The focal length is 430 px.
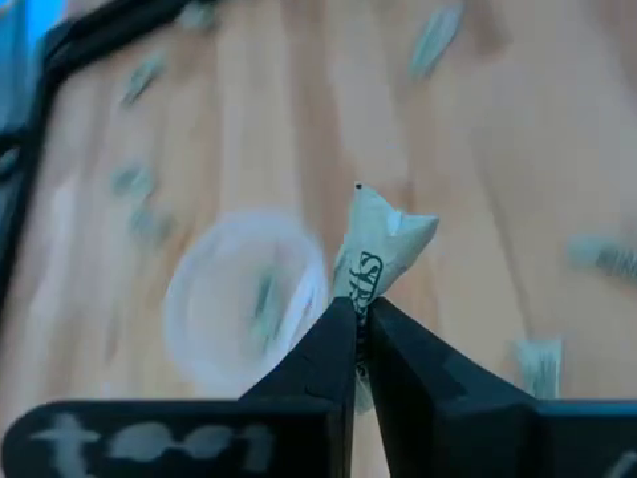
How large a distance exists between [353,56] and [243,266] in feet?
0.64

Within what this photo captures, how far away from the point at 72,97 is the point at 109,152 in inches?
5.39

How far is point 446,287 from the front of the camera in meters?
0.25

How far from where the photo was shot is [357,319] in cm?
9.6

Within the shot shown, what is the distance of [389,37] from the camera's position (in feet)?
1.15

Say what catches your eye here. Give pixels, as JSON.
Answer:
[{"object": "clear plastic cup", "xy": [246, 304]}]

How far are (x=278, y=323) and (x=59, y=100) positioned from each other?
0.45m

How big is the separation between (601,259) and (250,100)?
0.30 meters

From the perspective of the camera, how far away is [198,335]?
26.7 cm

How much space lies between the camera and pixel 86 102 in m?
0.50

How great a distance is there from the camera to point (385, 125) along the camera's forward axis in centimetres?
31.7

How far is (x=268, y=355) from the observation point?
276 mm

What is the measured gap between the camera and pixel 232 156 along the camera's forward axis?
0.37 meters

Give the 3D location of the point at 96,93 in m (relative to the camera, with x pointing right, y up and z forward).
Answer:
(-0.258, 0.169, 0.502)

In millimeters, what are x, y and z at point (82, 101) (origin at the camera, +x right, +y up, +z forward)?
(-276, 161, 508)

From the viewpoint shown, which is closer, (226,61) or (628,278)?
(628,278)

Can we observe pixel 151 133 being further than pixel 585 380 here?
Yes

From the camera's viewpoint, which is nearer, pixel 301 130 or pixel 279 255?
pixel 279 255
